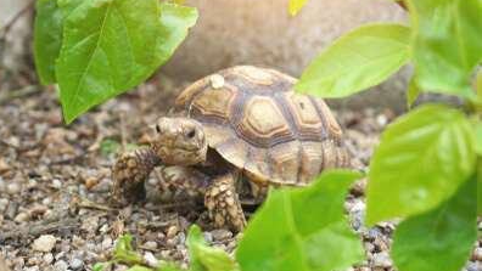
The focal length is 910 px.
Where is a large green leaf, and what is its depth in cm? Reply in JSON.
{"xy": [300, 240], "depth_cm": 43.3}
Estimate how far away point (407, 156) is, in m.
0.439
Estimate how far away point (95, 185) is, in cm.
75.7
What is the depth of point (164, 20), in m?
0.573
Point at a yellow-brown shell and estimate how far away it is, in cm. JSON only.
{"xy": [264, 125], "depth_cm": 70.2}
